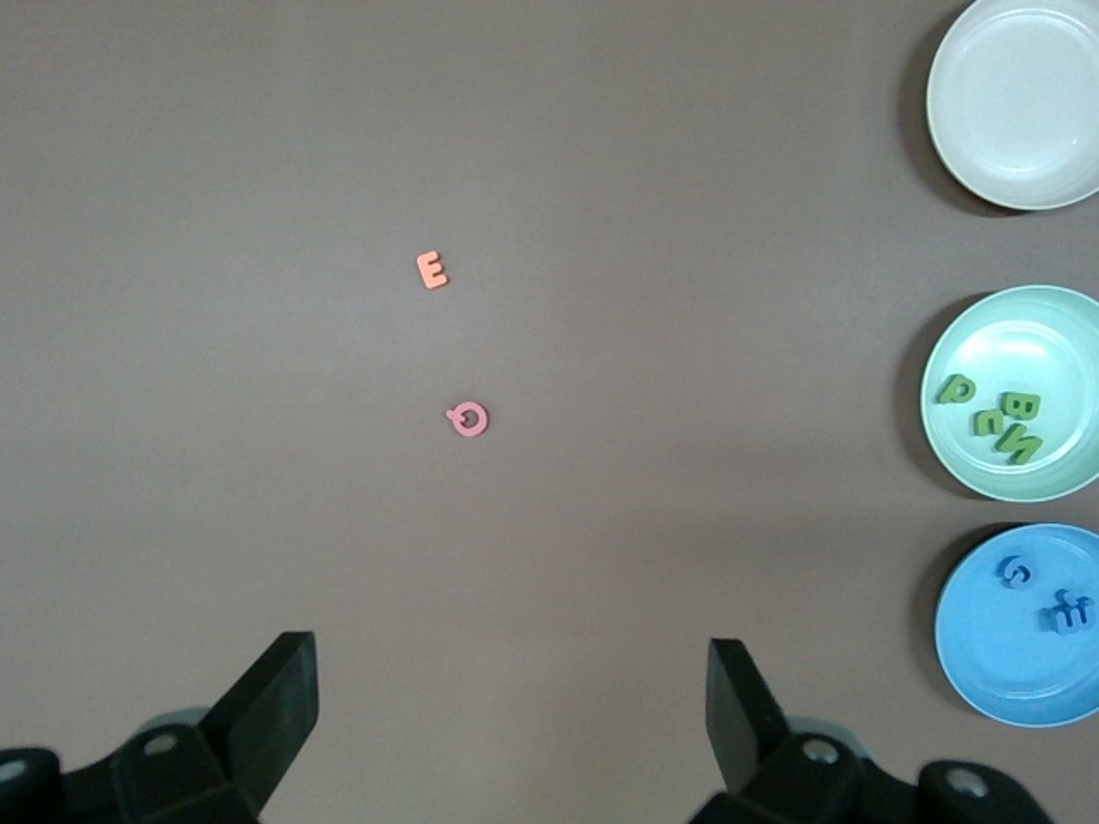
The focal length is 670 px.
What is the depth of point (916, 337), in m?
0.621
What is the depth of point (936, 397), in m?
0.618
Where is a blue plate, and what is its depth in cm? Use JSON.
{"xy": [996, 661], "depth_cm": 63.9}
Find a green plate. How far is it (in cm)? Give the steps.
Position in the image: (1031, 335)
Endpoints: (1008, 289), (1008, 502)
Size in pixels = 502 − 289 = 213 px
True size ≈ 19.5 cm
Depth = focal length × true size ÷ size in pixels = 670 × 19.5 ÷ 213 = 61.3 cm
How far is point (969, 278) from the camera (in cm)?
61.5
